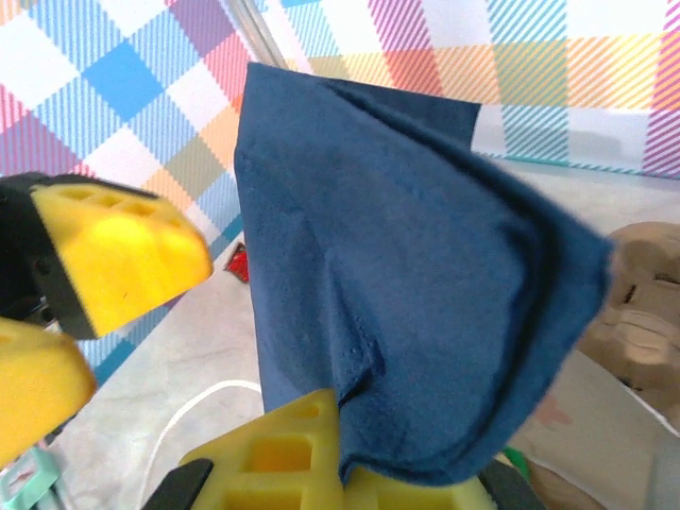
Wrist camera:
> Work out whether the spot at pixel 653,237 or the spot at pixel 18,57 is the more distant one.
the spot at pixel 18,57
> What depth does the camera see the spot at pixel 102,115 at (m)?
0.627 metres
> Give me the depth of the spot at pixel 204,386. (Unit: m)
0.581 metres
> am i right that the spot at pixel 182,235 is further from camera than the spot at pixel 623,146
no
